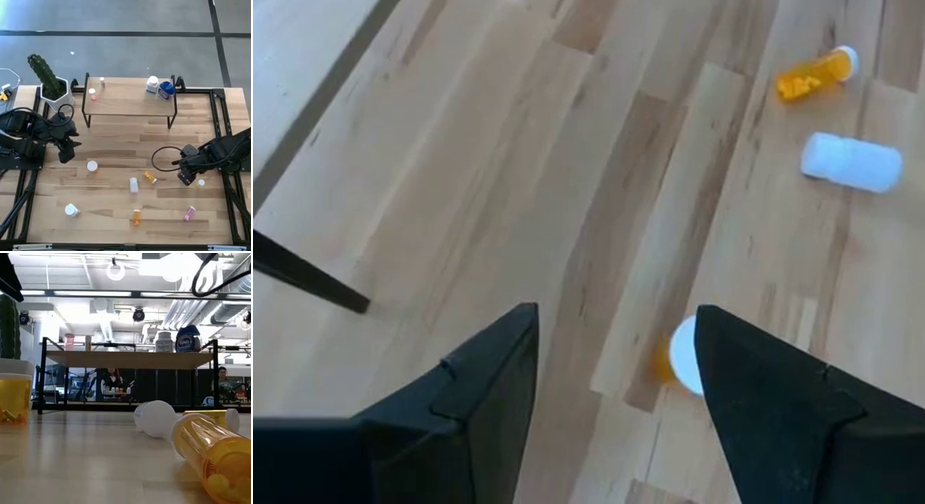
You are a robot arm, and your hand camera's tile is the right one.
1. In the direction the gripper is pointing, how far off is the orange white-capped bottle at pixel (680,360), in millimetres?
119 millimetres
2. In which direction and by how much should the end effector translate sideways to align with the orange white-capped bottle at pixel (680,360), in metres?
0.042 metres to the right
